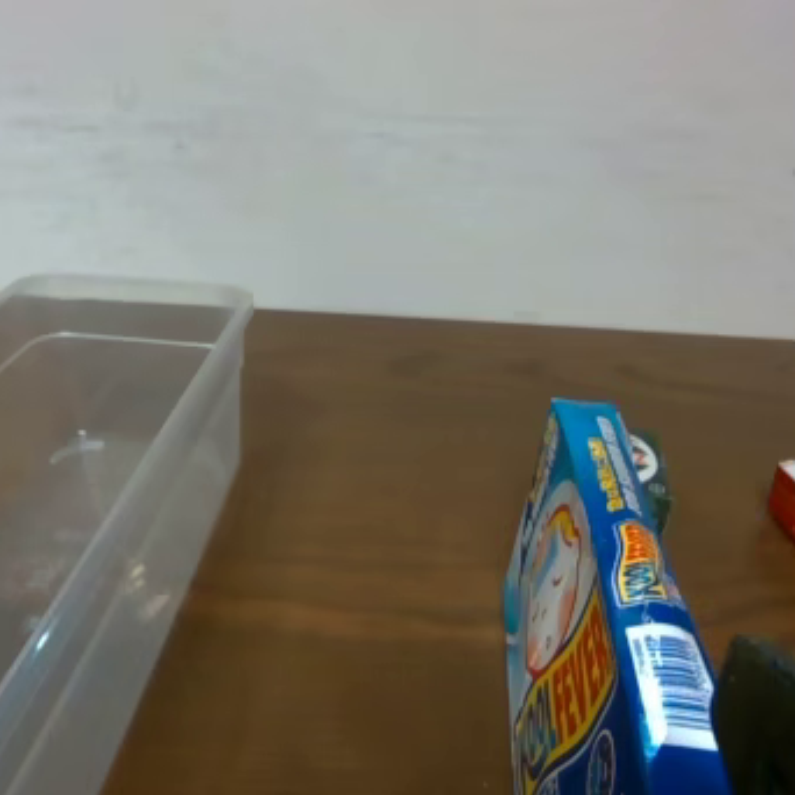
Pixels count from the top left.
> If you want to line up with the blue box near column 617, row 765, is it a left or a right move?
Right.
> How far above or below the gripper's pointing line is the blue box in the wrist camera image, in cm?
Down 5.0 cm.
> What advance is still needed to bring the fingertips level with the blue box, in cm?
3.2 cm.
